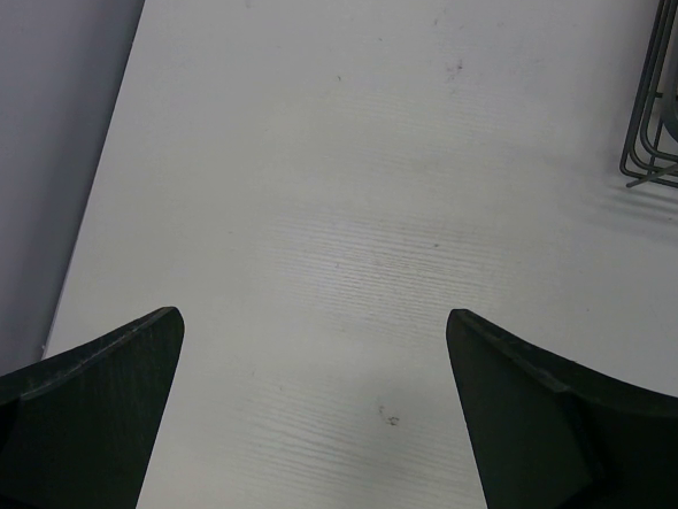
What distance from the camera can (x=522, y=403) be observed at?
0.306 feet

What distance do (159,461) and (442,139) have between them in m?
0.33

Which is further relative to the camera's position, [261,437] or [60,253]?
[60,253]

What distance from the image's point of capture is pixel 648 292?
31.1 centimetres

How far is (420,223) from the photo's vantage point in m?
0.34

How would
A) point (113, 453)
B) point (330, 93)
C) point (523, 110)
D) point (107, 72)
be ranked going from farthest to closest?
point (107, 72) → point (330, 93) → point (523, 110) → point (113, 453)

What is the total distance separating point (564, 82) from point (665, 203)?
0.380 feet

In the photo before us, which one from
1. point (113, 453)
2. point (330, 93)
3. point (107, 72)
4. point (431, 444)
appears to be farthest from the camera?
point (107, 72)

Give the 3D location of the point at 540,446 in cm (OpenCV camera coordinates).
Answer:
(3.9, 3.7, 8.5)

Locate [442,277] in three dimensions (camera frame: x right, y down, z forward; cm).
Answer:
(7.6, 1.7, 33.1)

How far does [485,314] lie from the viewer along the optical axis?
12.69 inches

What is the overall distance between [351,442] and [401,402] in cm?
4.6

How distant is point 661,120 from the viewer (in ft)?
1.06

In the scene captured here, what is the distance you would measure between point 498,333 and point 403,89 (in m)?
0.29

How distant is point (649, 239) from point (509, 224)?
9.5 centimetres

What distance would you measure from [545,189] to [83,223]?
0.38 m

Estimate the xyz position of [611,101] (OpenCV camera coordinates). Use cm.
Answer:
(20.4, -11.4, 33.9)

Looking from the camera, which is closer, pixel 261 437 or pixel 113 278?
pixel 261 437

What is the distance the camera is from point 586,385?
8.3 centimetres

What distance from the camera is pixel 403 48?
0.37m

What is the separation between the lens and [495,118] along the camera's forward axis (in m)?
0.35

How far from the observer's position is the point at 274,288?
34.6cm
